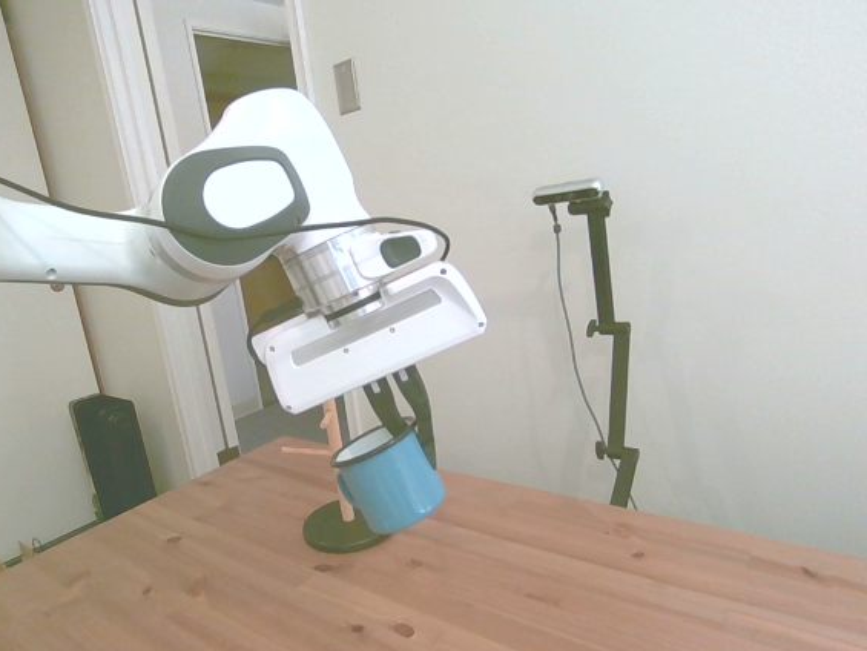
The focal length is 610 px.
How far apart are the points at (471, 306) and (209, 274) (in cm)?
21.2
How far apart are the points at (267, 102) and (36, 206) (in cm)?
19.8
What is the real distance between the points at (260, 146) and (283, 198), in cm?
4.6
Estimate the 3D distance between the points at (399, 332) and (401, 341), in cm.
0.8
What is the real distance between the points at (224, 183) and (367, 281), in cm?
13.4
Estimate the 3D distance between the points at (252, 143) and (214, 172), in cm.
5.3
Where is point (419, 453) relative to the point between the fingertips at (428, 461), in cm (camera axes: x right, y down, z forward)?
-0.9, -0.9, -1.2
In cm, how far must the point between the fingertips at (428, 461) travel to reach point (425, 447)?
2.1
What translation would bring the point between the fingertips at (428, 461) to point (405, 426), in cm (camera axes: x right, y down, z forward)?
-2.2, -3.4, -1.7
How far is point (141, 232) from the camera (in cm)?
48.1
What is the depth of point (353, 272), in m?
0.492
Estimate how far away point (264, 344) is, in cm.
54.1
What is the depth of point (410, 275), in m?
0.501
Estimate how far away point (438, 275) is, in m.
0.502
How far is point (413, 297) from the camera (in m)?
0.517
